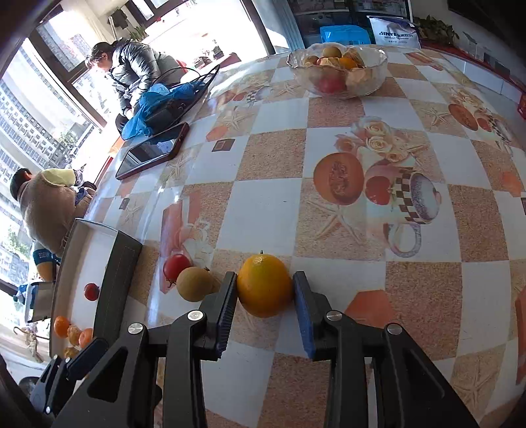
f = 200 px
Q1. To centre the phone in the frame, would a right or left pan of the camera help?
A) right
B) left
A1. B

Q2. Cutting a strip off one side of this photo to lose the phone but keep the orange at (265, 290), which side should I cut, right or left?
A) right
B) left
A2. B

